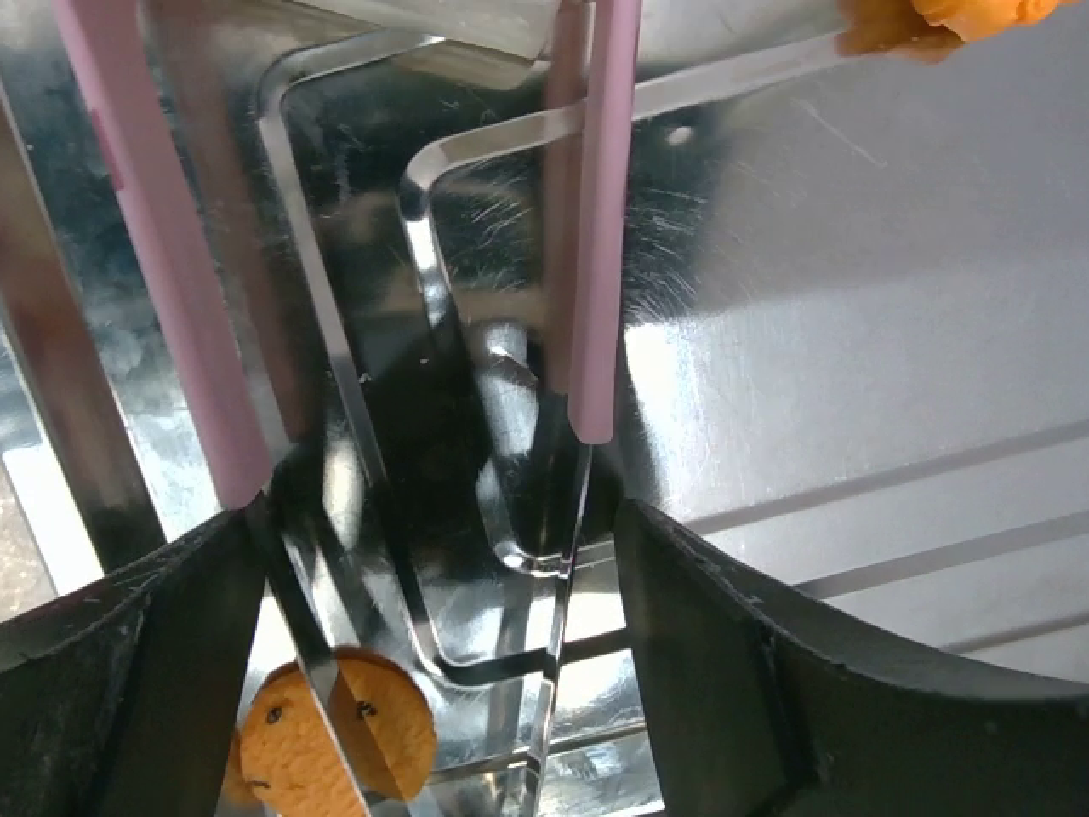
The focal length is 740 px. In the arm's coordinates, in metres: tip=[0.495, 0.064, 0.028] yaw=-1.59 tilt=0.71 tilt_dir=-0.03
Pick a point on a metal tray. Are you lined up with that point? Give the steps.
Metal tray: at (912, 325)
Where the gripper would land if it went straight down: (440, 508)
Error right in the picture ≈ 0.095 m
Error up in the picture ≈ 0.038 m
Picture right, in the arm's axes = (cos(yaw), sin(yaw)) = (cos(-1.59), sin(-1.59)) = (-0.019, -1.000)
Picture up, in the arm's axes = (-sin(yaw), cos(yaw)) = (1.000, -0.019)
Move = error right * picture right + error up * picture up = 0.095 * (-0.019, -1.000) + 0.038 * (1.000, -0.019) = (0.036, -0.096) m
New position = tip + move = (0.495, 0.064) + (0.036, -0.096) = (0.531, -0.032) m
Length of the move = sqrt(0.036^2 + (-0.096)^2) = 0.103 m
Lined up (within 0.02 m)? 0.103 >= 0.02, so no
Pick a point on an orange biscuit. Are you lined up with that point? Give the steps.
Orange biscuit: at (334, 758)
Where the gripper would land if it went straight down: (440, 508)
Error right in the picture ≈ -0.023 m
Error up in the picture ≈ -0.054 m
Picture right, in the arm's axes = (cos(yaw), sin(yaw)) = (cos(-1.59), sin(-1.59)) = (-0.019, -1.000)
Picture up, in the arm's axes = (-sin(yaw), cos(yaw)) = (1.000, -0.019)
Move = error right * picture right + error up * picture up = -0.023 * (-0.019, -1.000) + (-0.054) * (1.000, -0.019) = (-0.054, 0.024) m
New position = tip + move = (0.495, 0.064) + (-0.054, 0.024) = (0.441, 0.088) m
Length of the move = sqrt((-0.054)^2 + 0.024^2) = 0.059 m
Lined up (within 0.02 m)? 0.059 >= 0.02, so no
